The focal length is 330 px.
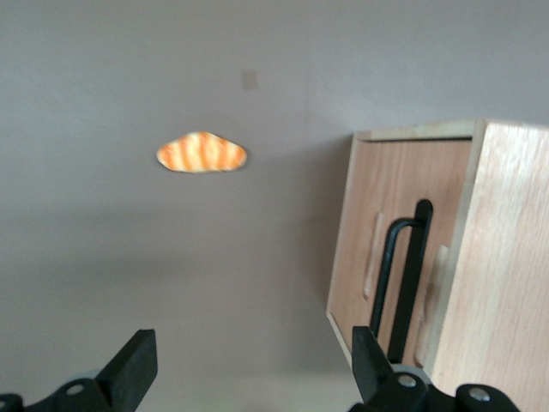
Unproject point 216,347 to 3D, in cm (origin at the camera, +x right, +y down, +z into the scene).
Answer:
(-11.3, 25.4, 62.0)

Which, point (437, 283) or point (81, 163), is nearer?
point (437, 283)

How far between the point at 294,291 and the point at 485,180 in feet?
1.362

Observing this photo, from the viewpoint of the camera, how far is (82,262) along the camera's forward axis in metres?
0.568

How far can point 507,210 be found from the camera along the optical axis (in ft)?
0.865

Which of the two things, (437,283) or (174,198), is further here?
(174,198)

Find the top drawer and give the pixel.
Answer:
(378, 246)

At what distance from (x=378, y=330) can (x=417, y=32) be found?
476mm

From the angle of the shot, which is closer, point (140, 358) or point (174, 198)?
point (140, 358)

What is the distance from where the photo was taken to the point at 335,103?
0.556 meters

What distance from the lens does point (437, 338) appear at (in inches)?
11.24

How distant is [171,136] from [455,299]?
0.461 meters

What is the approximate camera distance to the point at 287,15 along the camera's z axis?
0.523 metres

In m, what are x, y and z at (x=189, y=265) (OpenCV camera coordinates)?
(-0.155, 0.096, 0.585)

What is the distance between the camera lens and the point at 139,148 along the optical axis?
54.1cm

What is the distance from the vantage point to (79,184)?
0.543 meters

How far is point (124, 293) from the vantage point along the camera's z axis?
0.585 meters

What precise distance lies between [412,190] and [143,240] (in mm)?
436
